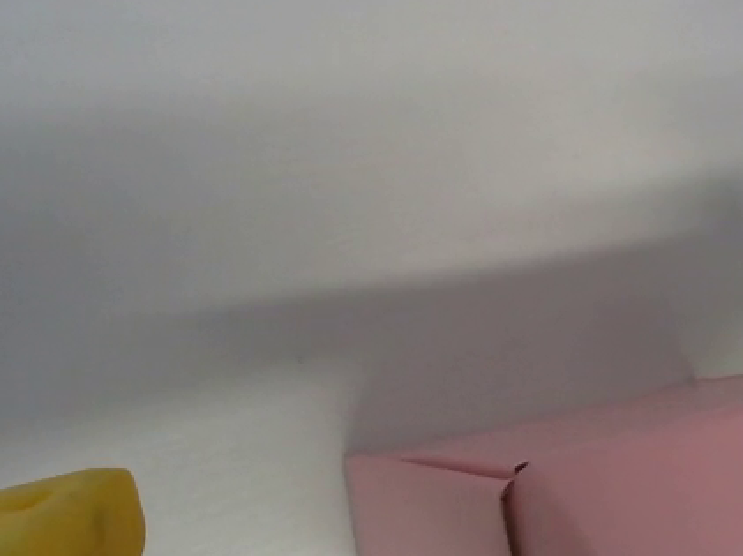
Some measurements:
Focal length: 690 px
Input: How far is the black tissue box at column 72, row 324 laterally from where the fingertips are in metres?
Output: I can't find the black tissue box in this picture.
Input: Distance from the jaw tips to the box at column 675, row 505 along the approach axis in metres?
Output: I'd say 0.027 m.
